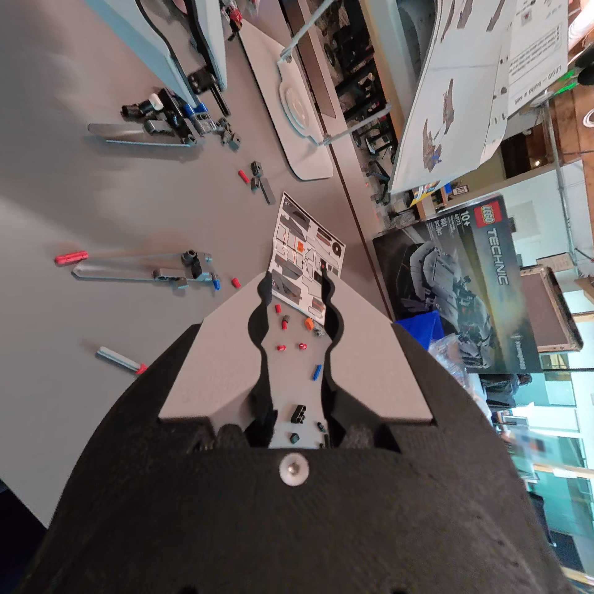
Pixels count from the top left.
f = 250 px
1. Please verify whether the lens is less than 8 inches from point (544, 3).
nope
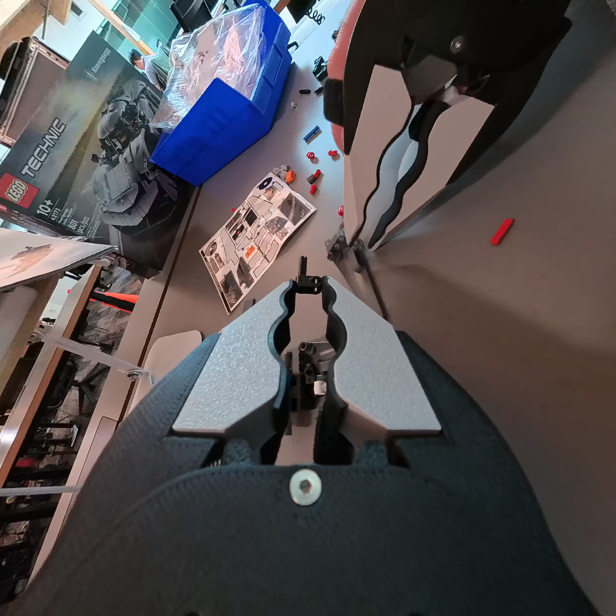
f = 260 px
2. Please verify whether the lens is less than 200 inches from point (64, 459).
yep
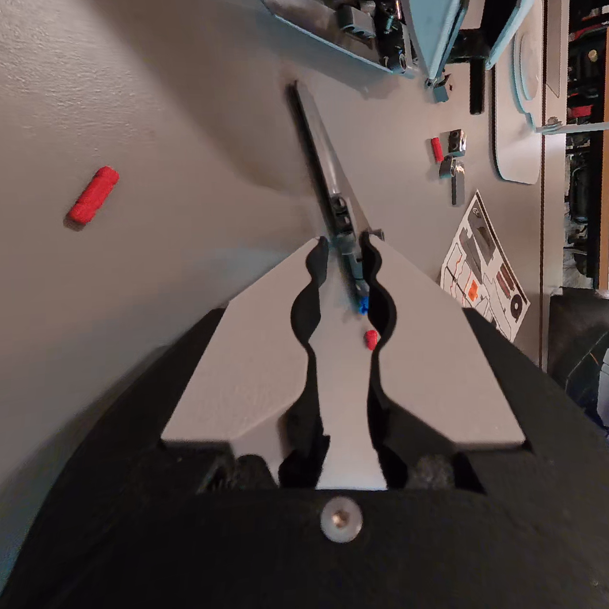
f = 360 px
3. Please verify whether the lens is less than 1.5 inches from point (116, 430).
nope
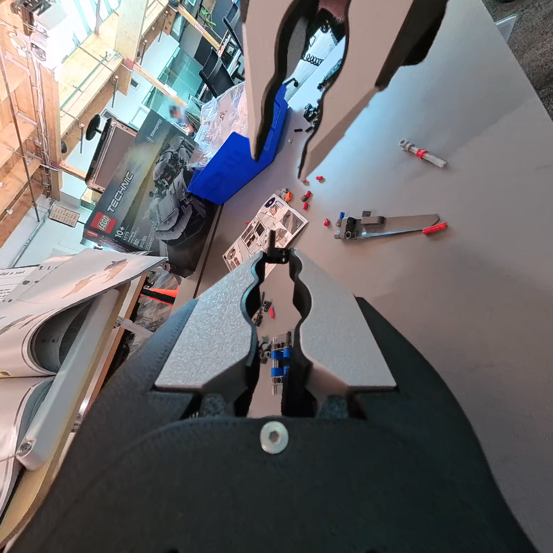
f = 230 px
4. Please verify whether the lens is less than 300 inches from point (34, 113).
yep
